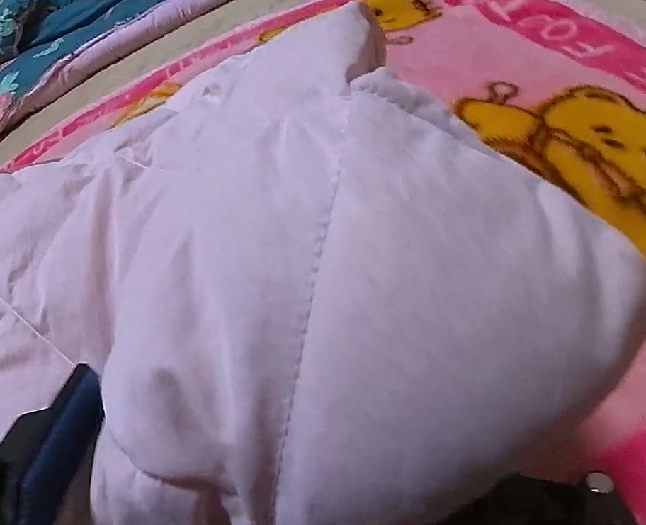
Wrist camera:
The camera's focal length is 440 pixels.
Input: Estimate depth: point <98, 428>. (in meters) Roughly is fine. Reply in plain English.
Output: Close to 0.08 m.
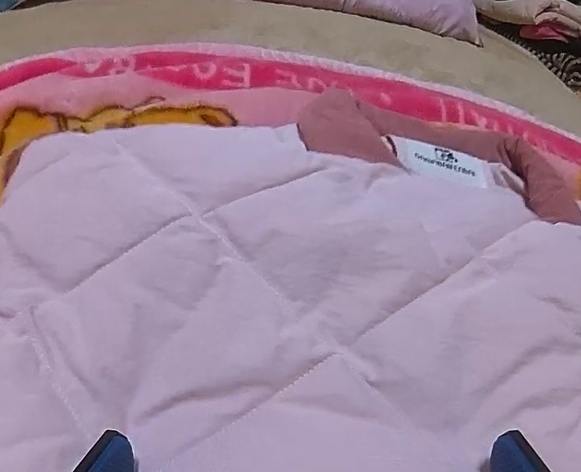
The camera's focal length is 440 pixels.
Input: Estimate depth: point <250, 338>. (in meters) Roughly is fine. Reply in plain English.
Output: Close to 0.12 m.
